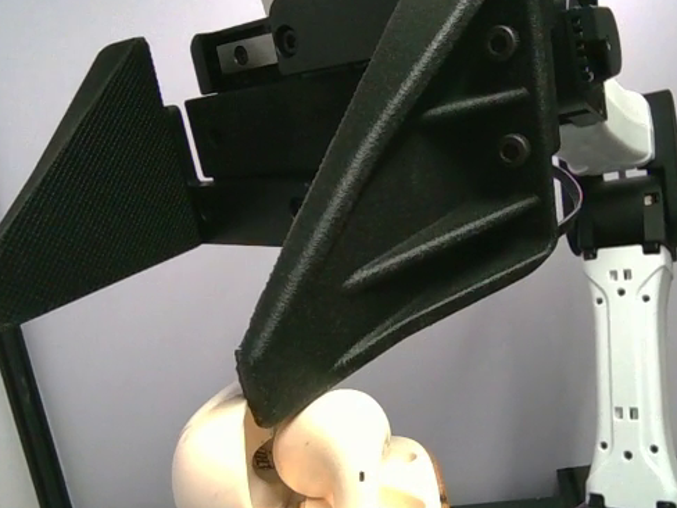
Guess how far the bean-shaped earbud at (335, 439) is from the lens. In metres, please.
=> 0.084 metres.
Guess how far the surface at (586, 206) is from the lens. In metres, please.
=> 0.472 metres.
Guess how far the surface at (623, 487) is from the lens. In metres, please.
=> 0.412 metres.
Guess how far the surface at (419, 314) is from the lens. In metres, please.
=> 0.105 metres.
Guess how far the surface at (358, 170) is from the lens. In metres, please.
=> 0.098 metres.
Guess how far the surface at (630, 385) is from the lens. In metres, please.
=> 0.423 metres.
